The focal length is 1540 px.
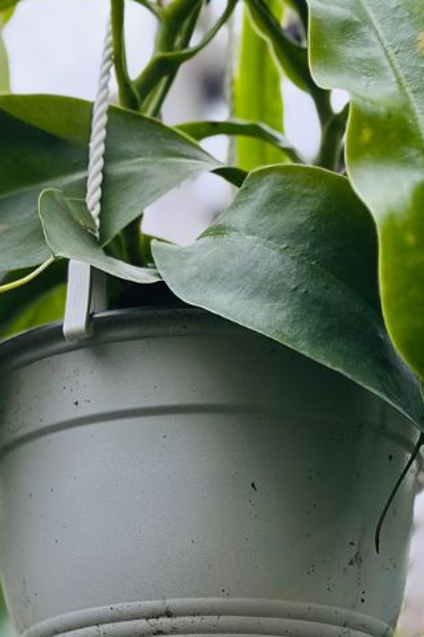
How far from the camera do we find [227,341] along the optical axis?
23.5 inches

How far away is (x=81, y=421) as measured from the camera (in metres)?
0.61

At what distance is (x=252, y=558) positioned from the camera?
1.88ft

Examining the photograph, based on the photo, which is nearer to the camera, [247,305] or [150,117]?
[247,305]

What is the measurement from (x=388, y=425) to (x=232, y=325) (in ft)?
0.25

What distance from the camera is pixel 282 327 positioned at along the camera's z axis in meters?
0.53

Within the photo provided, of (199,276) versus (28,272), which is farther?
(28,272)

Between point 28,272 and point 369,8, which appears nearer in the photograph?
point 369,8

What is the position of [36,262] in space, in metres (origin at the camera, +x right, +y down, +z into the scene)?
(-0.07, -0.02, 0.61)

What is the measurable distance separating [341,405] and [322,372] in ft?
0.05

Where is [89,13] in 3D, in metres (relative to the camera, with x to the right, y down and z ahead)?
(-0.17, -0.41, 2.13)

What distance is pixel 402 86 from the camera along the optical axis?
20.8 inches

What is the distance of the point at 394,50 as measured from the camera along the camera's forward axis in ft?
1.79

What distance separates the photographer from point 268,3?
90 centimetres

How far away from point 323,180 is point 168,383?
10 centimetres

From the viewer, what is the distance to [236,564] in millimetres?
572

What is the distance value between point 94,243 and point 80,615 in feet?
0.48

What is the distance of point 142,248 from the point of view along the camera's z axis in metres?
0.69

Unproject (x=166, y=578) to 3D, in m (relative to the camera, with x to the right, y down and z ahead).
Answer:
(-0.02, 0.10, 0.57)

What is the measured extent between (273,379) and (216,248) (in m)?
0.06

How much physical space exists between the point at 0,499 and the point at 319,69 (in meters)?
0.23
